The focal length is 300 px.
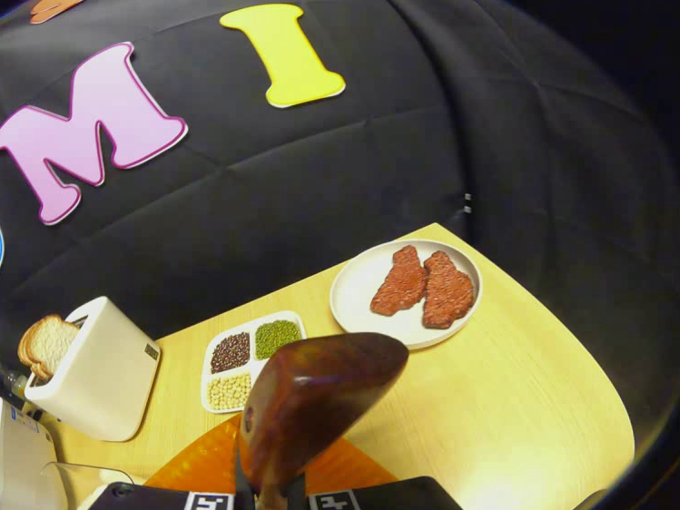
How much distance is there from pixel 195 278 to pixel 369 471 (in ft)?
1.861

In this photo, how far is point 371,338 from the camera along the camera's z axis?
7.2 centimetres

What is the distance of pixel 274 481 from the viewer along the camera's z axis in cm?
6.4

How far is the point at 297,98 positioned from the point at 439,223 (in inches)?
18.47

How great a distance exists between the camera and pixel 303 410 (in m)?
0.057

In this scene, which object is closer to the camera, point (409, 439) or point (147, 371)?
point (409, 439)

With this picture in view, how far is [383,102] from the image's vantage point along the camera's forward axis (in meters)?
0.520

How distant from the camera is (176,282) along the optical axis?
537 mm

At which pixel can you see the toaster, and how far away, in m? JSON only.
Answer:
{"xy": [92, 381], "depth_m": 0.253}

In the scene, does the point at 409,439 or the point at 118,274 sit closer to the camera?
the point at 409,439

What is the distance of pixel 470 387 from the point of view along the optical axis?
0.259 meters

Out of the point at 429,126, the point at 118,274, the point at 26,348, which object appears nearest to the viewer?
the point at 26,348

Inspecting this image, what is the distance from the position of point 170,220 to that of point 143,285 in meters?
0.180

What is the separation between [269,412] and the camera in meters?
0.059

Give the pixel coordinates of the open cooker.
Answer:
[3, 465]

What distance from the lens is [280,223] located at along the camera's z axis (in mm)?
565

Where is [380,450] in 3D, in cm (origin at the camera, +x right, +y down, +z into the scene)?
(5.4, 20.9, 22.3)

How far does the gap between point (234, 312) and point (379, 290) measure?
0.852 ft

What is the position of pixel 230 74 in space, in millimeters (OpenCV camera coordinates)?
(-162, -374, 400)
